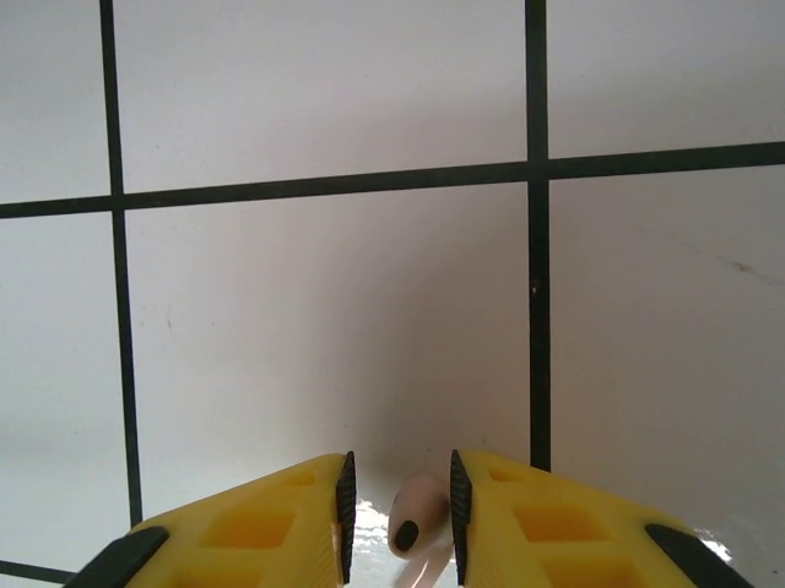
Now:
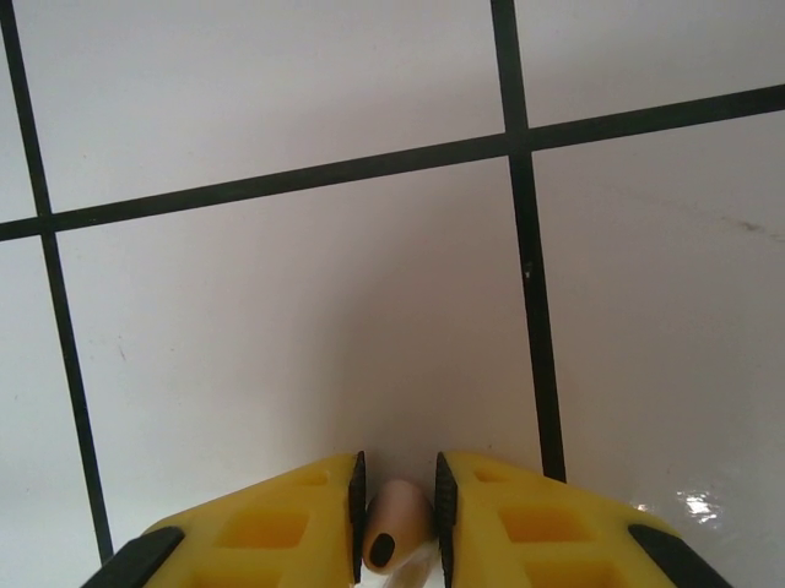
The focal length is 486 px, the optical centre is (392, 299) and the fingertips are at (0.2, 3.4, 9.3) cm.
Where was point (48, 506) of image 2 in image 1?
[90, 450]
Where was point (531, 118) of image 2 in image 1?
[551, 149]
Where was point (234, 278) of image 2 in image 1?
[275, 266]
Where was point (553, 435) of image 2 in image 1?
[543, 434]
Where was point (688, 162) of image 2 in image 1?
[692, 203]
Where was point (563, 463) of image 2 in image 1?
[549, 459]
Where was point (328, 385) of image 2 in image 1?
[344, 369]
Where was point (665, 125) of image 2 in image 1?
[674, 168]
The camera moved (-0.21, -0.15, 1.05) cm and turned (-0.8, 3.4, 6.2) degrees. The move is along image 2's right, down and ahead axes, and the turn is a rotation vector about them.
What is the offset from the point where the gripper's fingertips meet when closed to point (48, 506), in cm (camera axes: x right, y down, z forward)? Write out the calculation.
Match in image 1: (90, 450)
Lens distortion: small
With the camera's turn undone = (90, 450) rotated by (0.8, -3.4, -6.2) degrees = (69, 483)
Parallax in y = 483 - 506 = -23 px
Pixels from centre = 483 - 299 = 184 px
Depth = (focal length · move down - pixels from centre · move ahead) / parallax = (486 · (-0.15) - 184 · 1.05) / (-23) = (-72.9 - 193.2) / (-23) = -266.1 / (-23) = 11.6 cm
Right of the camera = (x - centre x) · depth / focal length = (48 - 392) · 11.6 / 486 = -8.2 cm
Down from the camera = (y - centre y) · depth / focal length = (506 - 299) · 11.6 / 486 = 4.9 cm
Offset = (right, down, depth) - fingertips = (-8.2, 4.9, 11.6) - (0.2, 3.4, 9.3) = (-8.4, 1.5, 2.3) cm
Between the fingers? no
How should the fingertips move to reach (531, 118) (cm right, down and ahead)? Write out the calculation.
Match in image 1: (551, 149)
Lens distortion: small
With the camera's turn undone = (551, 149) rotated by (0.8, -3.4, -6.2) degrees = (503, 129)
Parallax in x = 503 - 531 = -28 px
Pixels from centre = 503 - 392 = 111 px
Depth = (focal length · move right - pixels from centre · move ahead) / parallax = (486 · (-0.21) - 111 · 1.05) / (-28) = (-102.06 - 116.55) / (-28) = -218.61 / (-28) = 7.8 cm
Right of the camera = (x - centre x) · depth / focal length = (531 - 392) · 7.8 / 486 = 2.2 cm
Down from the camera = (y - centre y) · depth / focal length = (118 - 299) · 7.8 / 486 = -2.9 cm
Offset = (right, down, depth) - fingertips = (2.2, -2.9, 7.8) - (0.2, 3.4, 9.3) = (2.0, -6.3, -1.5) cm
Between the fingers? no
